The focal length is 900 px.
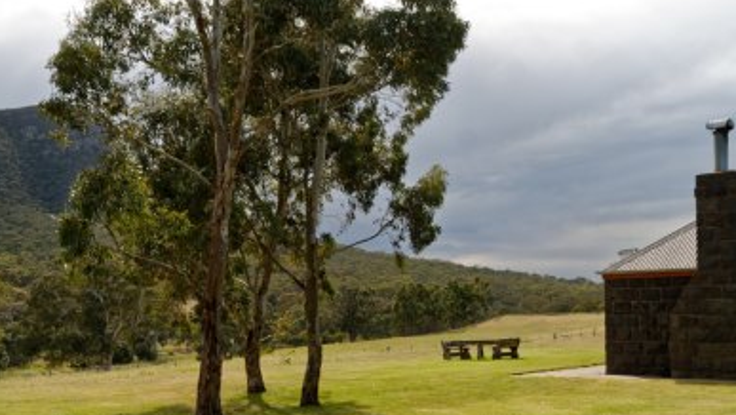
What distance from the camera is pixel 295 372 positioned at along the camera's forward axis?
105 ft

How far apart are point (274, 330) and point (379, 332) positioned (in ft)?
142

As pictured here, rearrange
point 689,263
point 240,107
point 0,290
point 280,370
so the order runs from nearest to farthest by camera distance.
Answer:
point 240,107, point 689,263, point 280,370, point 0,290

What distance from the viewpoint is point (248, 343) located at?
77.1 feet

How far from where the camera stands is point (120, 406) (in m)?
21.4

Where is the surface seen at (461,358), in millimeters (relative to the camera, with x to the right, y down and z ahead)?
(3735, 6079, 36215)

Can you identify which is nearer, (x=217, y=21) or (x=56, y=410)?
(x=217, y=21)

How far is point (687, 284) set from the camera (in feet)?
82.3

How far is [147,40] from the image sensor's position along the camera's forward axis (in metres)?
19.8

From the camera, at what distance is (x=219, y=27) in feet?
57.0

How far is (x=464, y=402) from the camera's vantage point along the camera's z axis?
2009 centimetres

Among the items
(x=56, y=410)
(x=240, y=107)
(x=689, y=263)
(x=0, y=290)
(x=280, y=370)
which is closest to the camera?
(x=240, y=107)

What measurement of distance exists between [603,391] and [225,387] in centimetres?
1090

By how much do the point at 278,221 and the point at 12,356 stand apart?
1712 inches

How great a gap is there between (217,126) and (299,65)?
13.4 feet

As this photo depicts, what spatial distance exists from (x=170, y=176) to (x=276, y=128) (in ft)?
9.28

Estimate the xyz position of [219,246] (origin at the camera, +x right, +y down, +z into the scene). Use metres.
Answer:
(-2.78, 0.73, 16.74)

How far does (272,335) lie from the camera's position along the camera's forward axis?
2740 cm

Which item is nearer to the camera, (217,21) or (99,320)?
(217,21)

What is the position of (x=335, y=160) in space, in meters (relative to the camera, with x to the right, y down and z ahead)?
(-0.84, -1.19, 23.10)

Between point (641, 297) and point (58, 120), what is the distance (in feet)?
55.5

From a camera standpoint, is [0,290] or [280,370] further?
[0,290]

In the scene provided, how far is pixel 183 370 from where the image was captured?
3541cm
